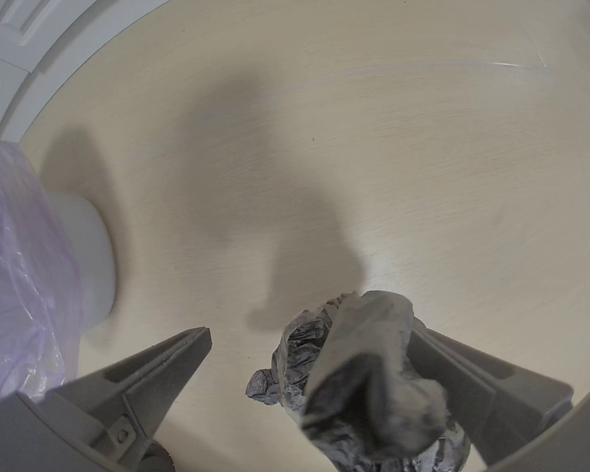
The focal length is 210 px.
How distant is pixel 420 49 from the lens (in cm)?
15.4

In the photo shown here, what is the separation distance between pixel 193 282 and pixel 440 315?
0.804 feet

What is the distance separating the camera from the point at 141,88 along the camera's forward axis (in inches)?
7.63

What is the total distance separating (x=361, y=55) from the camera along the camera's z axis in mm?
163

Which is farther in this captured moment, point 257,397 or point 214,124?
point 214,124

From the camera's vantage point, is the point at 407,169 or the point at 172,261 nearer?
the point at 407,169

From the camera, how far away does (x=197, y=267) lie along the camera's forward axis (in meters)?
0.198

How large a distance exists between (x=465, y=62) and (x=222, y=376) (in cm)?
44.3

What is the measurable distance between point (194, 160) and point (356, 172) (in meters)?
0.154

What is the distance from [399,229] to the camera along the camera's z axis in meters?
0.173

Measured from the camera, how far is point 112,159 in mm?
206

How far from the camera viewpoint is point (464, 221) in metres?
0.165

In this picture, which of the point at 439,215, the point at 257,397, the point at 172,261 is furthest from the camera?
the point at 172,261

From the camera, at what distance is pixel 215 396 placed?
0.211 meters

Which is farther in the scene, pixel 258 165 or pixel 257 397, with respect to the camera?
pixel 258 165

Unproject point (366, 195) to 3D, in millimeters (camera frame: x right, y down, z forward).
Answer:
(62, -35, 174)

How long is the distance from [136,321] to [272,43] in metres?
0.353

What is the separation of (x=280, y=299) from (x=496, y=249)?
0.222 meters

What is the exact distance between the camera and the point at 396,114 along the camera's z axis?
16.5cm

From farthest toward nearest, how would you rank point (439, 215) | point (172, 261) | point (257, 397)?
point (172, 261) → point (439, 215) → point (257, 397)

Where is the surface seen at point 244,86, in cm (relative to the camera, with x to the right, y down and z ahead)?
(-5.2, -14.7, 18.0)

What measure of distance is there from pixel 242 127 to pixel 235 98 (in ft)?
0.112

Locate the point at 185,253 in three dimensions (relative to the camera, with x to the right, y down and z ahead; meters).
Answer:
(-0.109, 0.018, 0.199)
